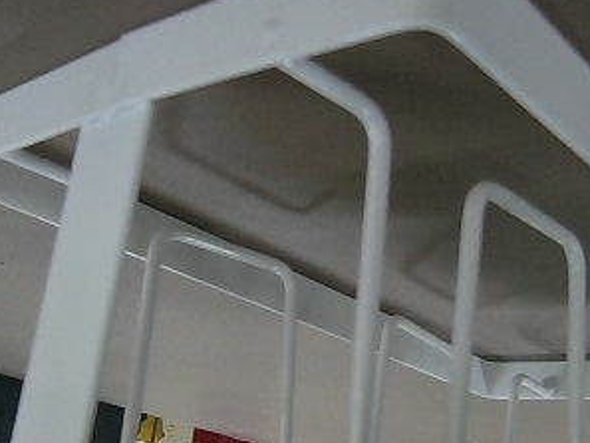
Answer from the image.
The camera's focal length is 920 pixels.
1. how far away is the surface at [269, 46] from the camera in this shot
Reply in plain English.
The camera sees the surface at [269, 46] at a depth of 127 mm.
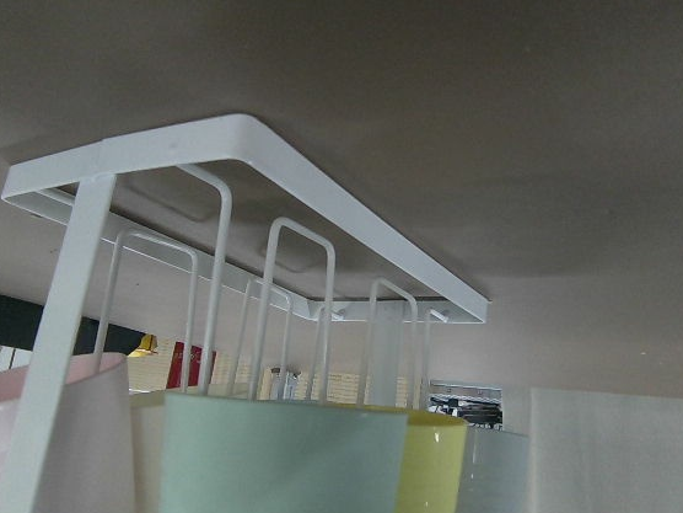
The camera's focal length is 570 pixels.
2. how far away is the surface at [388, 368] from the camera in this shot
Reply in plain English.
The camera sees the surface at [388, 368] at a depth of 365 mm.
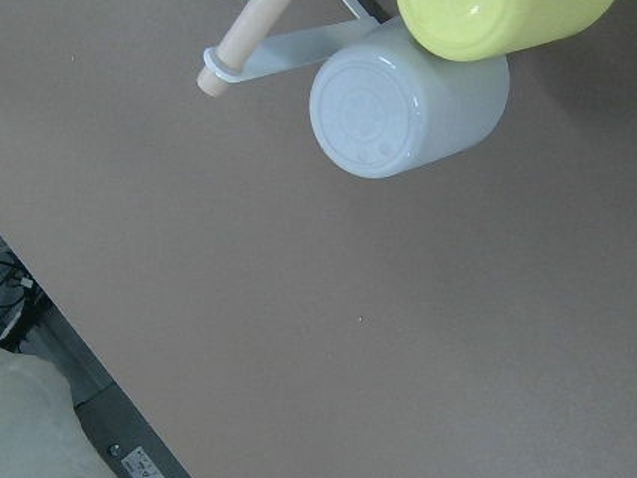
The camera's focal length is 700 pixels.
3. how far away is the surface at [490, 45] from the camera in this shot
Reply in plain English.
The camera sees the surface at [490, 45] at a depth of 268 mm.
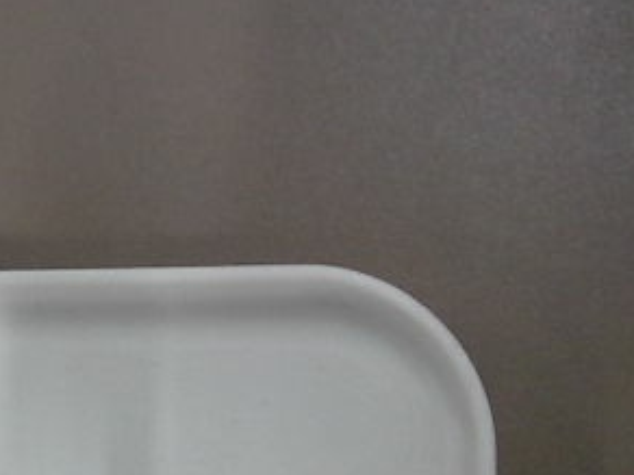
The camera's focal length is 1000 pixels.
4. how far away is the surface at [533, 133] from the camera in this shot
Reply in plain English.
The camera sees the surface at [533, 133] at a depth of 203 mm.
